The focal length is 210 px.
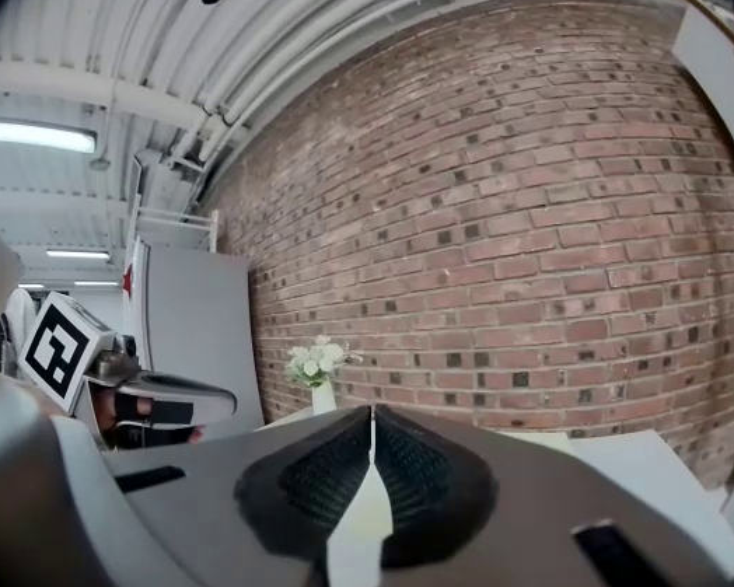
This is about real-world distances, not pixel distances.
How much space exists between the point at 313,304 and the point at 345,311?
171mm

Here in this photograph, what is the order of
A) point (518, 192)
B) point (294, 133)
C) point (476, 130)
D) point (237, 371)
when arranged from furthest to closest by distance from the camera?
1. point (294, 133)
2. point (237, 371)
3. point (476, 130)
4. point (518, 192)

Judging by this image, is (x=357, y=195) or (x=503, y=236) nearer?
(x=503, y=236)

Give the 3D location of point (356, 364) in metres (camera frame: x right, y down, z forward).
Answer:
(-0.039, 0.256, 0.732)

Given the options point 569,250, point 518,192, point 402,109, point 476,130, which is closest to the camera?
point 569,250

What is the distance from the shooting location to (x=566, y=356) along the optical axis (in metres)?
0.389

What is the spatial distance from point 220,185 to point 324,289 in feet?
5.496

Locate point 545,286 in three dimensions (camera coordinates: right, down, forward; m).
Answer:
(0.443, -0.021, 0.428)

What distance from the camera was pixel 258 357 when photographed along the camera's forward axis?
1100mm

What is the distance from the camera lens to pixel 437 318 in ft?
1.908

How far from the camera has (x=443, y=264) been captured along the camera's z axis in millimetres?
577

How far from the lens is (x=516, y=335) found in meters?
0.464

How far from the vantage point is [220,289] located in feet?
2.984

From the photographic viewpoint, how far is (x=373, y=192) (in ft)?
2.325

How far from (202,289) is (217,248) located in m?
0.851

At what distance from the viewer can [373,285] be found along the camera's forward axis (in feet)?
2.304

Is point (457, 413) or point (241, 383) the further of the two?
point (241, 383)

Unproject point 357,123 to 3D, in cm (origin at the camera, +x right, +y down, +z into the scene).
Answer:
(-4.4, -71.3, 75.7)

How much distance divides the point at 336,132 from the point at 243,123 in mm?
1130

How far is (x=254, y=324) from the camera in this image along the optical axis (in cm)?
111.9

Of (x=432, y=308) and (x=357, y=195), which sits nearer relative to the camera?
(x=432, y=308)

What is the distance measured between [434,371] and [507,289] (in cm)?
30.9

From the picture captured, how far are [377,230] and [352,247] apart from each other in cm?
11.4
